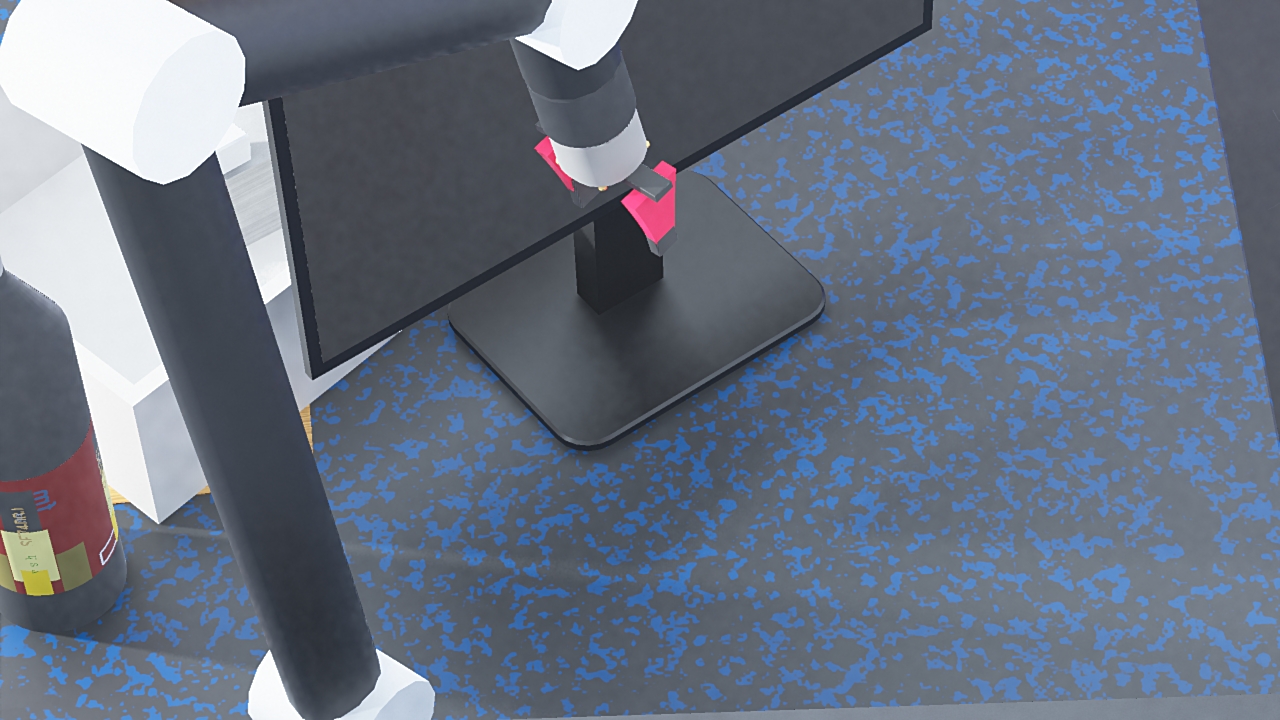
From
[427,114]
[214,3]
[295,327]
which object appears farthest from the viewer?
[295,327]

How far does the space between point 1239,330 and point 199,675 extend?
0.732 metres

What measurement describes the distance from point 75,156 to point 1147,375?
0.772 metres

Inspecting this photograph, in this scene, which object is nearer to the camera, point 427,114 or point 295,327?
point 427,114

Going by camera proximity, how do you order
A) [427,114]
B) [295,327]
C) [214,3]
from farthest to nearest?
[295,327], [427,114], [214,3]

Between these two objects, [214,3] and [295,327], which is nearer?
[214,3]

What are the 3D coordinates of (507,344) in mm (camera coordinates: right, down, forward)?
(-89, -10, 2282)

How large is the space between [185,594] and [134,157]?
744 mm

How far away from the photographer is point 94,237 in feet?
7.758

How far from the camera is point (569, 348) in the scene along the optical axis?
7.475 ft

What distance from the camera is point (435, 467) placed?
7.310 ft

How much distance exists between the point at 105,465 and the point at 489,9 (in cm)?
61.5

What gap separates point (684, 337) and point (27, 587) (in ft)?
1.548

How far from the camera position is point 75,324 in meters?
2.313

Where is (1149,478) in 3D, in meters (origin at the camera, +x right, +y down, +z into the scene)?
(0.332, 0.077, 2.205)

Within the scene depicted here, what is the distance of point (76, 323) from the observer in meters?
2.313

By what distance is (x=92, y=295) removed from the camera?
2329mm

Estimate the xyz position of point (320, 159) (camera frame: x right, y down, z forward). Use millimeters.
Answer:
(-188, -118, 1997)

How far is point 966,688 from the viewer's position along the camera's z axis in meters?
2.102

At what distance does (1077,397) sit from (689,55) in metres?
0.351

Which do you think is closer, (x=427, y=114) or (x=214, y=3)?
(x=214, y=3)

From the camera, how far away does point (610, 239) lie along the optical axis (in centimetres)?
225.0

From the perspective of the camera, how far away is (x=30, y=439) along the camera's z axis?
6.587ft
